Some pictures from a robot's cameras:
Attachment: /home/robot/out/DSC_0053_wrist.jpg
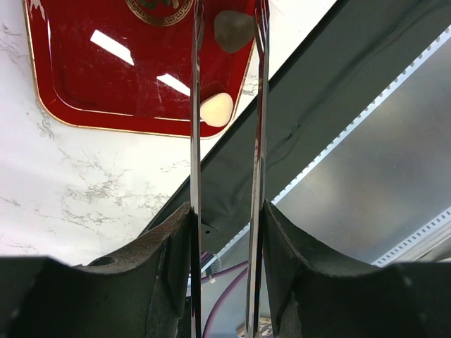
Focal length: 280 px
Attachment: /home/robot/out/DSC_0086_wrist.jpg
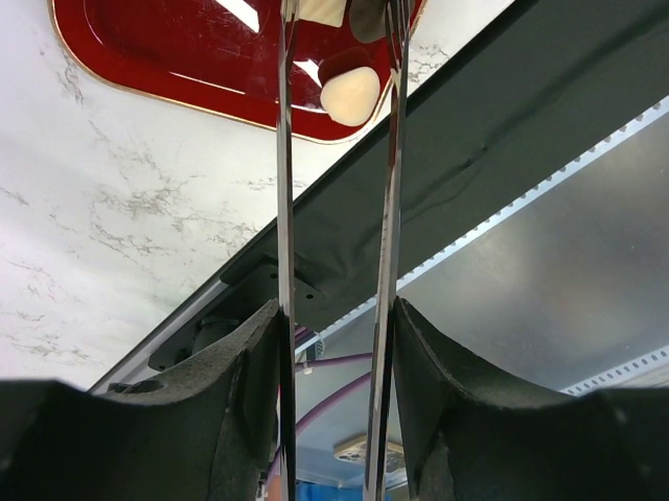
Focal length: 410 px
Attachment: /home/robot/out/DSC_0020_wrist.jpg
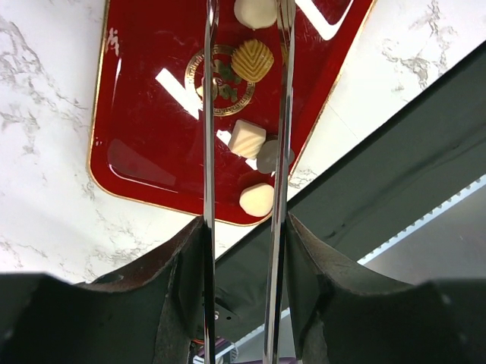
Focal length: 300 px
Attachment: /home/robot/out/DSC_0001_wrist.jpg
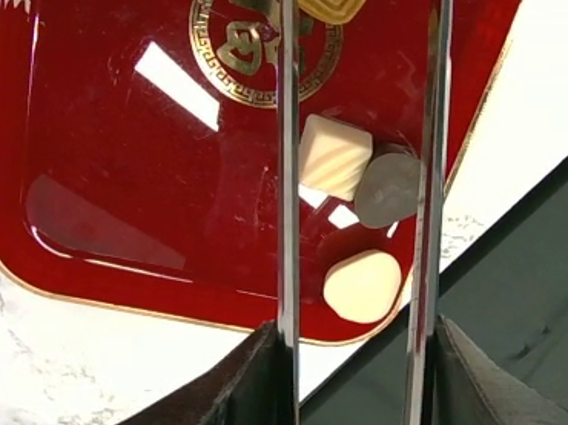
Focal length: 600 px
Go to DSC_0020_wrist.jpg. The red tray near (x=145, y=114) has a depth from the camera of 24 centimetres.
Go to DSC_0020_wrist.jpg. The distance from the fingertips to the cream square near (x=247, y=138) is 11 centimetres.
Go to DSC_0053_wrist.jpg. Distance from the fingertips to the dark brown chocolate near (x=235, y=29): 15 centimetres.
